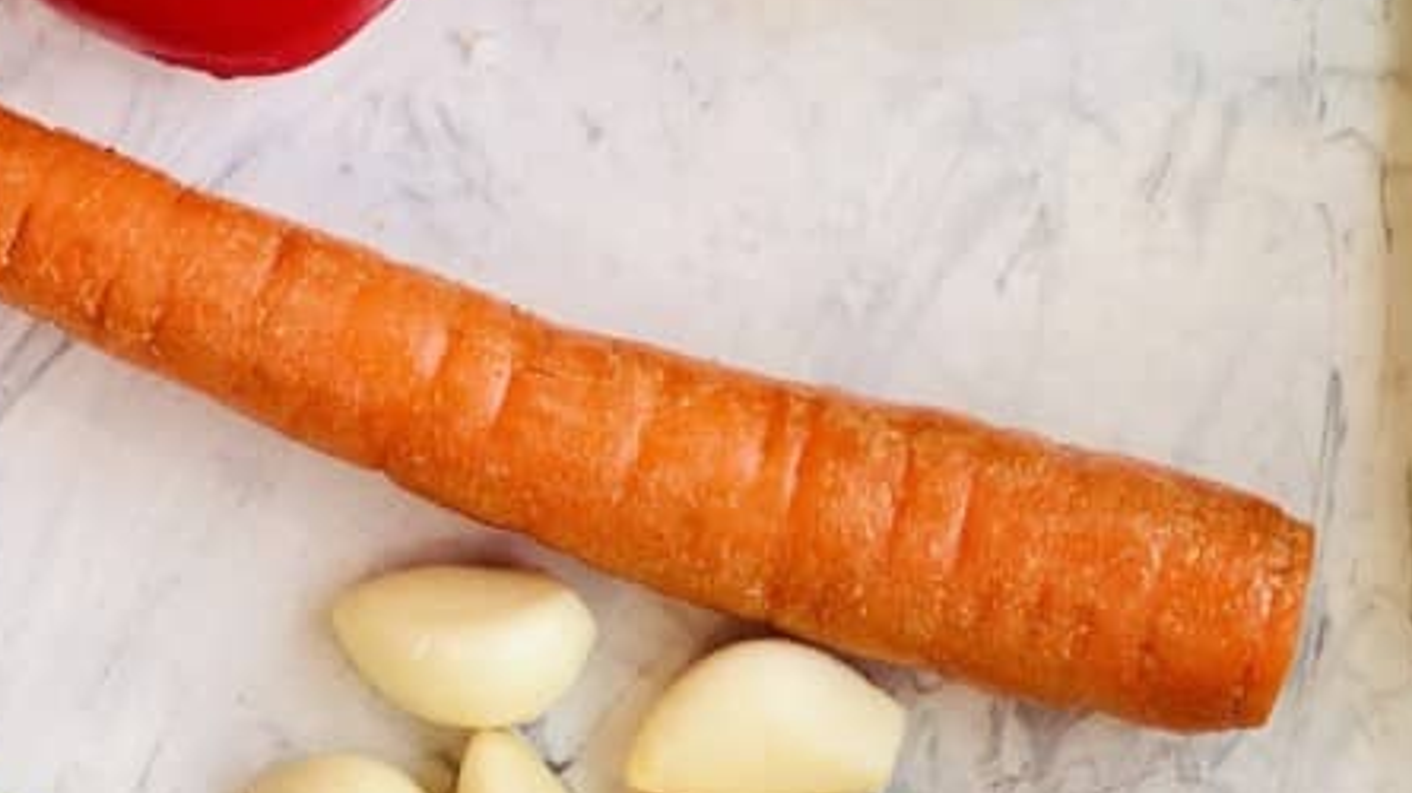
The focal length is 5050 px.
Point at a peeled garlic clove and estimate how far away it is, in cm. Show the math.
Location: (769, 727)
Edges: (633, 743), (902, 721)
Size in pixels = √((902 - 633)² + (743 - 721)²) = 270 px
True size ≈ 2.9 cm
Distance = focal length · true size / size in pixels = 5050 · 2.9 / 270 = 54.2 cm
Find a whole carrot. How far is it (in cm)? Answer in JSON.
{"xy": [531, 404], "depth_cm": 53.1}
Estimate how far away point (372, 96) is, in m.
0.541
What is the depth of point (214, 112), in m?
0.541
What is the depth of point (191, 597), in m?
0.540
